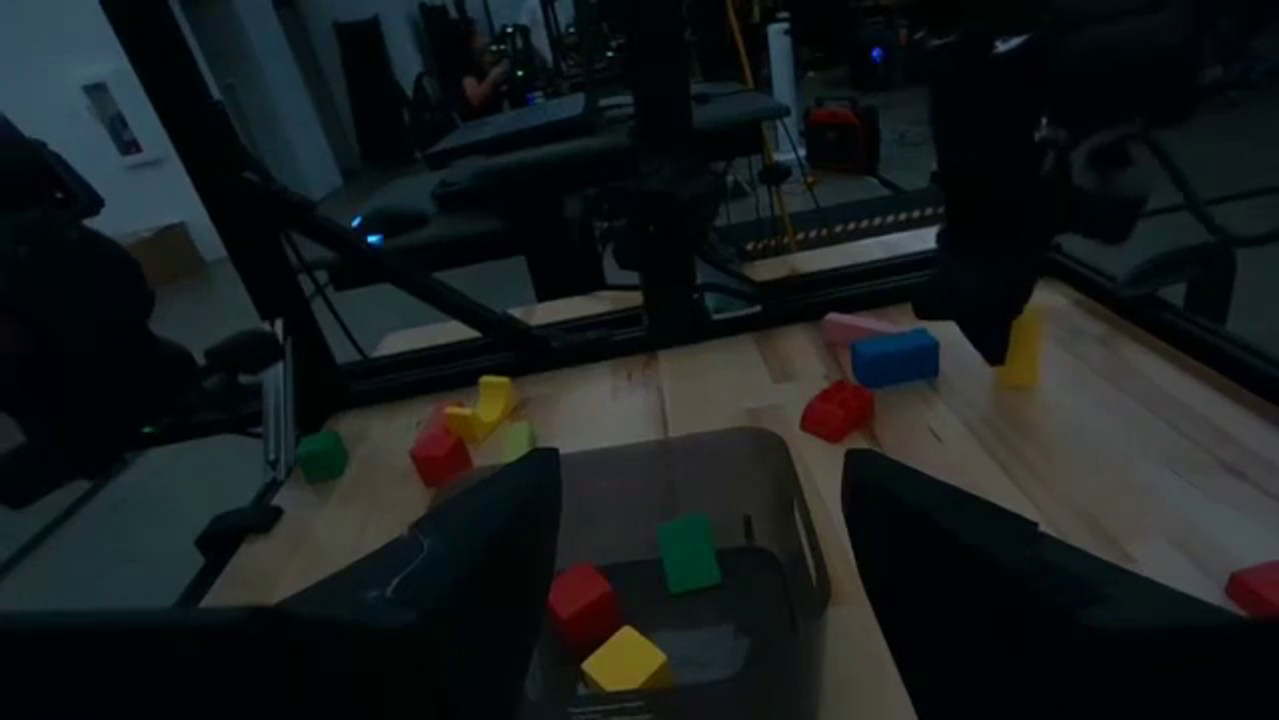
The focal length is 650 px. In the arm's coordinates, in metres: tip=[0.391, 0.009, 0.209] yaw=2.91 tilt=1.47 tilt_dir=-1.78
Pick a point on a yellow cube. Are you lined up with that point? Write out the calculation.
Yellow cube: at (624, 657)
Going straight down, the gripper lands: below the image
Offset right in the image ≈ -0.057 m
Offset up in the image ≈ 0.114 m
Image right, in the arm's axes = (cos(yaw), sin(yaw)) = (cos(2.91), sin(2.91)) = (-0.973, 0.230)
Image up, in the arm's axes = (-sin(yaw), cos(yaw)) = (-0.230, -0.973)
Move = offset right × image right + offset up × image up = -0.057 × (-0.973, 0.230) + 0.114 × (-0.230, -0.973) = (0.029, -0.124) m
Target = tip + move = (0.391, 0.009) + (0.029, -0.124) = (0.420, -0.115) m
Distance to move = √(0.029² + (-0.124)²) = 0.127 m
Lined up (within 0.02 m)? 0.127 ≥ 0.02, so no
